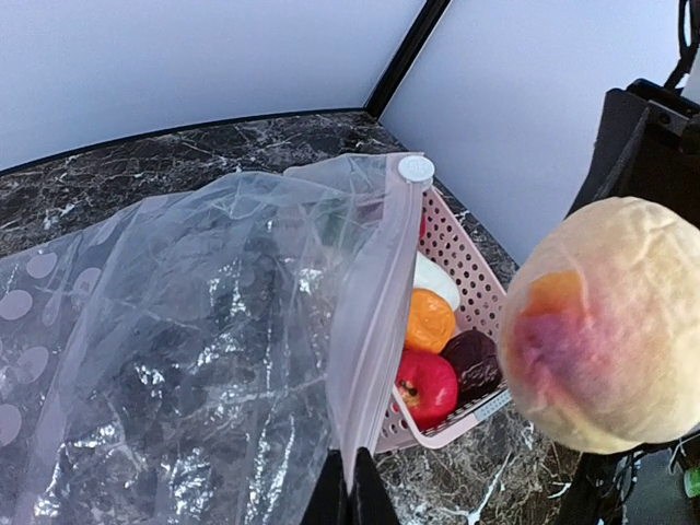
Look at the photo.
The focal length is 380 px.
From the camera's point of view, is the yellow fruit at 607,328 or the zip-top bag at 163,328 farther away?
the zip-top bag

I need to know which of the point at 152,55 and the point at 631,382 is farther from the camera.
the point at 152,55

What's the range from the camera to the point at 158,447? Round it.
25 centimeters

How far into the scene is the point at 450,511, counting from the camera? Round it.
30 centimeters

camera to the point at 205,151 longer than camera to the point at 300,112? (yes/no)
no

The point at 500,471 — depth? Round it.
35 centimeters

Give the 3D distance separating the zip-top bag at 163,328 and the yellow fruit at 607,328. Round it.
32 centimeters

